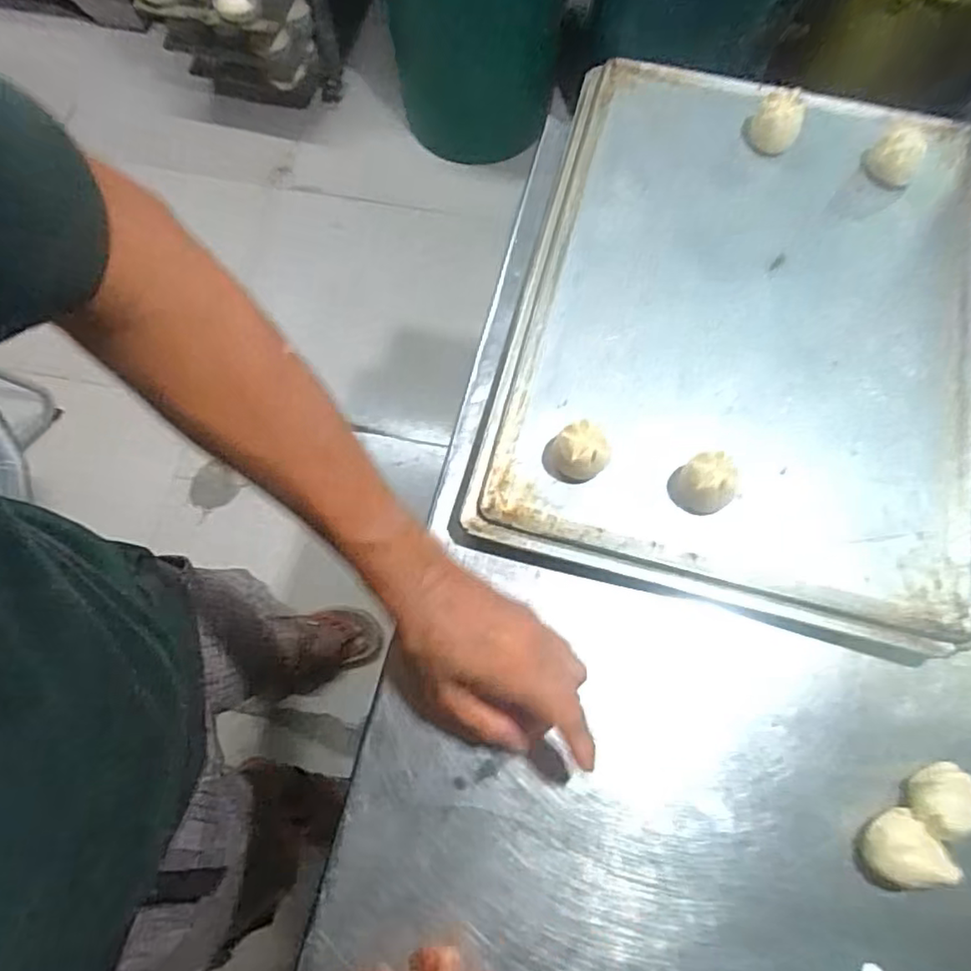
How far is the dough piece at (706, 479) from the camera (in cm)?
43.6
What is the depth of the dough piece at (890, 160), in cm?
52.5
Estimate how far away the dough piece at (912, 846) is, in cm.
38.2
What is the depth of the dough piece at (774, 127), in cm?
53.7
